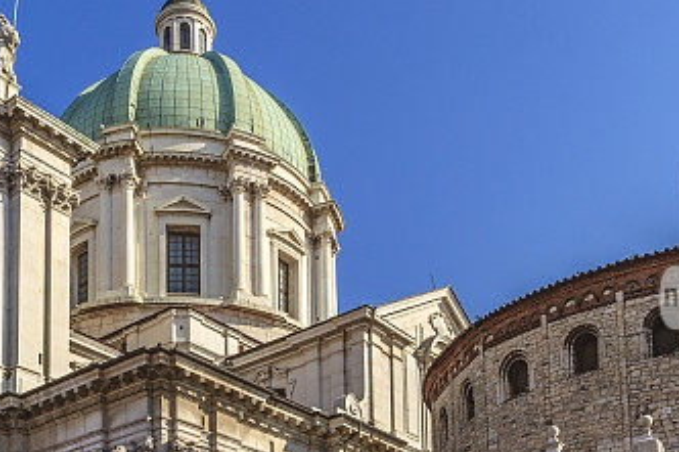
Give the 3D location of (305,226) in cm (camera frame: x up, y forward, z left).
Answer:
(-2, 5475, 145)

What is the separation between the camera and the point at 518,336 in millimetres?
31994

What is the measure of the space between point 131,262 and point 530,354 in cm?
2108

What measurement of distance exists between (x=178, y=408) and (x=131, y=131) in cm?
1910

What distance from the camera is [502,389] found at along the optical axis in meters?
32.2

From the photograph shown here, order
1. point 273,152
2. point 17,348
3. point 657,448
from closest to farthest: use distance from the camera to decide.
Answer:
point 657,448, point 17,348, point 273,152

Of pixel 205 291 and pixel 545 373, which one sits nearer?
pixel 545 373

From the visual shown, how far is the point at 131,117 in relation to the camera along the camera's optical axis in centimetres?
5203

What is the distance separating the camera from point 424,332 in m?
49.3

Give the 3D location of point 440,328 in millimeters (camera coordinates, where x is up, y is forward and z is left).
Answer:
(-4032, 50650, -3963)

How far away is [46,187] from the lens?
127ft

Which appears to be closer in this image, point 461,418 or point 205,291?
point 461,418

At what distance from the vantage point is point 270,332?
4904 cm

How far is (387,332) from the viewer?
145 ft

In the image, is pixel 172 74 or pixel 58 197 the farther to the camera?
pixel 172 74

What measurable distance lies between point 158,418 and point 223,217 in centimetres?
1817

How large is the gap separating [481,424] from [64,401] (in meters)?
11.4

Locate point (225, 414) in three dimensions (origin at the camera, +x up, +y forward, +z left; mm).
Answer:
(-5280, 35828, 3189)

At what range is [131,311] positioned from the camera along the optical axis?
47312mm

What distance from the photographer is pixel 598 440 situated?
94.9 ft

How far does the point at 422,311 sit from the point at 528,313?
58.2ft

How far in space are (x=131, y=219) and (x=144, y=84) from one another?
7.07 m

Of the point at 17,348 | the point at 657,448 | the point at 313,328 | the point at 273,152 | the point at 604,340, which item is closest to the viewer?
the point at 657,448
